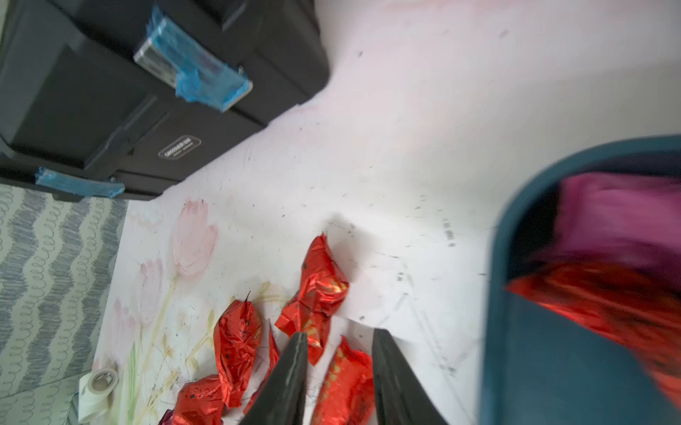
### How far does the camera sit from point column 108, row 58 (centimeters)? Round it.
17 cm

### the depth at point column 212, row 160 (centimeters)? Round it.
34 cm

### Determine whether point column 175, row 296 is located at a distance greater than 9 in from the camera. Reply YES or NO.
YES

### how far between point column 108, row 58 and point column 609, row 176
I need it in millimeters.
298 mm

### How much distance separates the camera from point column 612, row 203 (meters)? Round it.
0.10 m

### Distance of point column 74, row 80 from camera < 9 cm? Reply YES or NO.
NO

